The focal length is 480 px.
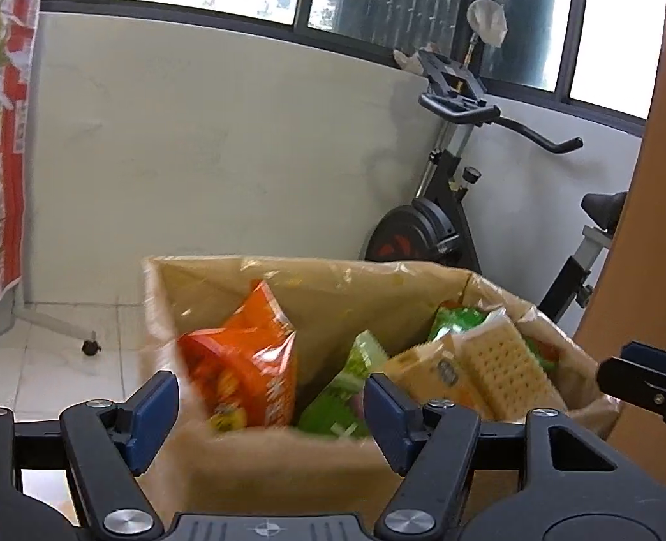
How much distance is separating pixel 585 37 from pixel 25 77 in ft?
5.727

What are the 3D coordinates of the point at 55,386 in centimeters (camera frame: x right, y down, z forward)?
(-73.0, 31.5, 108.9)

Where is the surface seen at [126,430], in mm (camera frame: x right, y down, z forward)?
(-45, 36, 95)

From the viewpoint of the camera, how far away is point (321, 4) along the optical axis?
61.72 inches

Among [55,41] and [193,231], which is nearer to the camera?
[55,41]

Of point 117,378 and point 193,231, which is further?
point 193,231

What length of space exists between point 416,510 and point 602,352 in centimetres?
70.2

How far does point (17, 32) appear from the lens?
88.5 centimetres

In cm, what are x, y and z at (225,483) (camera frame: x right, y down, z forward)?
(-3.8, 8.1, 16.4)

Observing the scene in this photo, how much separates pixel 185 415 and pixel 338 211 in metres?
1.616

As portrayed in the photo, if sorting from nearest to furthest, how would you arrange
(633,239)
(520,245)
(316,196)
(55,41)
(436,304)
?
(436,304), (633,239), (55,41), (520,245), (316,196)

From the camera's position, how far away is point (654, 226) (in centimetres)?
56.0

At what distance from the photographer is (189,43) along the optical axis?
1317 mm

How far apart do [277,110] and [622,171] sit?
1.093 m

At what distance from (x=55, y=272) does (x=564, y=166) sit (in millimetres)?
1663

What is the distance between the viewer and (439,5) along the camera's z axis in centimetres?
175.1

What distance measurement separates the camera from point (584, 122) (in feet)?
4.005

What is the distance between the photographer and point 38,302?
4.585 ft

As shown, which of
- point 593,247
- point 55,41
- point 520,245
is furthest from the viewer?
point 520,245

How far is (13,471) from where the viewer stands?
0.205ft

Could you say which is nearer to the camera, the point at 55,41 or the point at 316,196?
the point at 55,41

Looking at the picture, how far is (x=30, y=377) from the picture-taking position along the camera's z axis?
1085 millimetres

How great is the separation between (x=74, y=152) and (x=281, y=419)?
1344 mm
